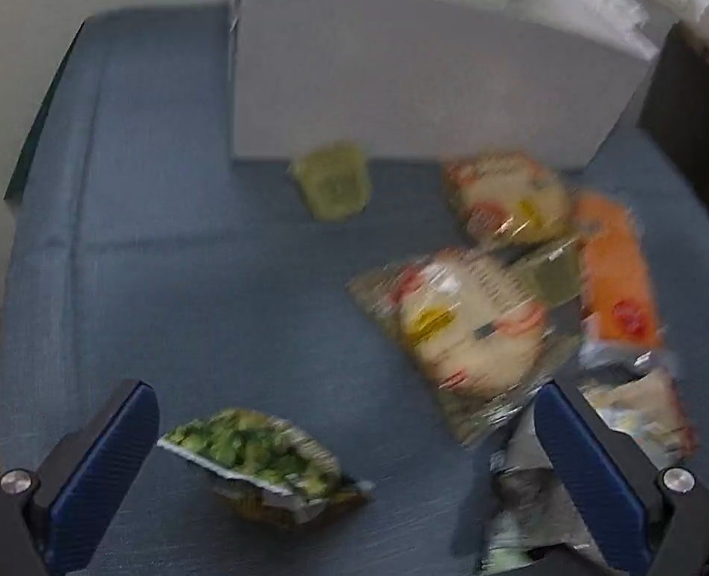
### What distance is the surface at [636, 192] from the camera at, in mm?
About 348 mm.

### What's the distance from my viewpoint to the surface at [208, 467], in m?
About 0.141 m.

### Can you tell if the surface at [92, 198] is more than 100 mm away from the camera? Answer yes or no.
Yes.

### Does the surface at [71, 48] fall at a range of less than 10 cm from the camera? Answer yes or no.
No.

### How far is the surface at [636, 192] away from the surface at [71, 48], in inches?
About 22.5 in.

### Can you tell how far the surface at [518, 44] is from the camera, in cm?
About 22.6 cm.

